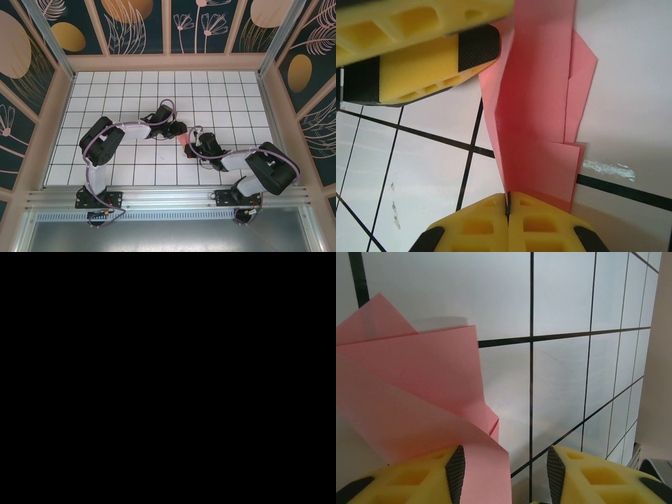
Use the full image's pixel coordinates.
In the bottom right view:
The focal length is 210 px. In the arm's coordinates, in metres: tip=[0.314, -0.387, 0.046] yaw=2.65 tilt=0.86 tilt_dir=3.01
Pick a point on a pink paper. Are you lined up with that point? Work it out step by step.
Pink paper: pixel (415, 388)
Where the gripper would land if lowered vertically: (477, 440)
Error right in the picture: about -0.024 m
Error up in the picture: about 0.029 m
Picture right, in the arm's axes = (cos(yaw), sin(yaw)) = (cos(2.65), sin(2.65)) = (-0.882, 0.472)
Picture up, in the arm's axes = (-sin(yaw), cos(yaw)) = (-0.472, -0.882)
Move = error right * picture right + error up * picture up = -0.024 * (-0.882, 0.472) + 0.029 * (-0.472, -0.882) = (0.007, -0.037) m
Target = tip + move = (0.314, -0.387) + (0.007, -0.037) = (0.321, -0.424) m
Length of the move = sqrt(0.007^2 + (-0.037)^2) = 0.038 m
Lined up (within 0.02 m)? 0.038 >= 0.02, so no
